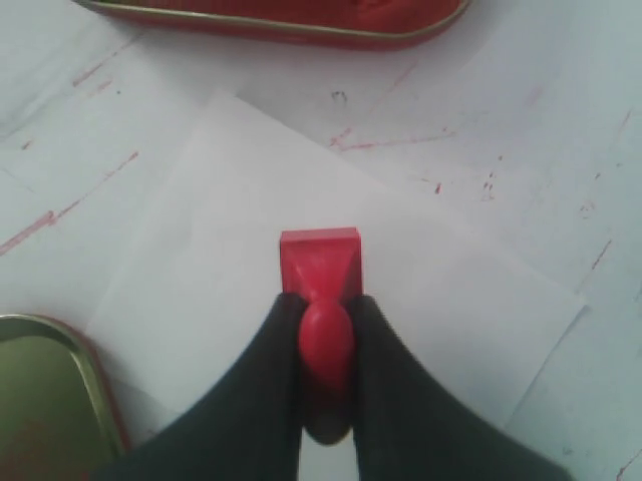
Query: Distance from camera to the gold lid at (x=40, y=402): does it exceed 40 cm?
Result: No
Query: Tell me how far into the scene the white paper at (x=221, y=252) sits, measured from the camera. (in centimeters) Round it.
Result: 17 cm or so.
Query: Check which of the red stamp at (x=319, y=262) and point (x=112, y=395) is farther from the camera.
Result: The farther one is point (x=112, y=395).
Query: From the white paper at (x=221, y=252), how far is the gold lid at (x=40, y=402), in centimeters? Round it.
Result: Estimated: 8 cm.
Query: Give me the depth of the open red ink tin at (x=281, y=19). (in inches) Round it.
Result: The open red ink tin at (x=281, y=19) sits about 6 in away.
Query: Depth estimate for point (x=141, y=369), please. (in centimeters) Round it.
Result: It's about 17 cm away.
